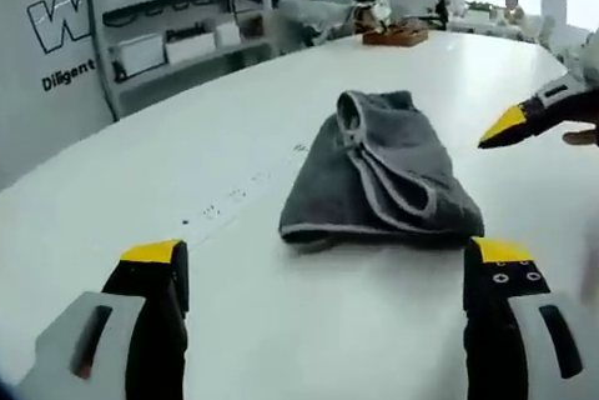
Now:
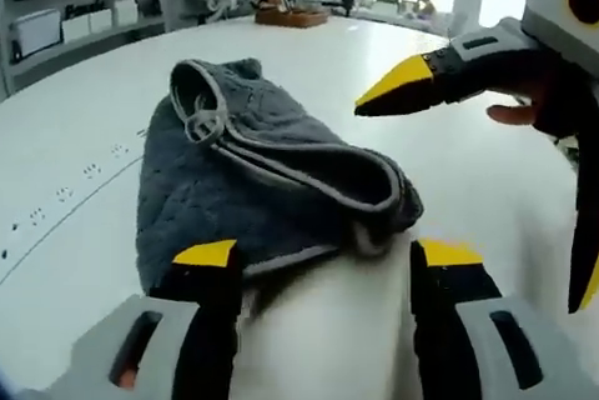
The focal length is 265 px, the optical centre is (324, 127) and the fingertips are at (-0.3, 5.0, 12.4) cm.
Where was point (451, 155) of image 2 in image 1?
[532, 166]
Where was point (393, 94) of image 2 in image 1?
[503, 133]
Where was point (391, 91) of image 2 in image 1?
[501, 132]
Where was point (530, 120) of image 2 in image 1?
[594, 141]
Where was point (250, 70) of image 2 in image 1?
[400, 101]
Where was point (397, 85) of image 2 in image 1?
[504, 128]
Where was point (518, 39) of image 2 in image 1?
[582, 85]
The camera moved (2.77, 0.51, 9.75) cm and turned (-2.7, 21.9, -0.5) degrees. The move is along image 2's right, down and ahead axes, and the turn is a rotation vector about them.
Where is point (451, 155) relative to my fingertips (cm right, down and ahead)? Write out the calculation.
Same point in image 1: (532, 166)
Lens distortion: too large to triangulate
Depth by eye ≈ 29.3 cm
Right of the camera ≈ 15.3 cm
Down from the camera ≈ 3.4 cm
From the fingertips = (right, down, depth) - fingertips = (15.3, 3.4, 29.3) - (-0.3, 5.0, 12.4) = (15.6, -1.6, 16.9) cm
If I closed now, would that point be between the fingertips? no
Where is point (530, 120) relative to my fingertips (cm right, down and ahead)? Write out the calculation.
Same point in image 1: (594, 141)
Lens distortion: too large to triangulate
Depth by eye ≈ 16.1 cm
Right of the camera ≈ 16.2 cm
Down from the camera ≈ -0.5 cm
From the fingertips = (right, down, depth) - fingertips = (16.2, -0.5, 16.1) - (-0.3, 5.0, 12.4) = (16.5, -5.5, 3.7) cm
If I closed now, would that point be between the fingertips? no
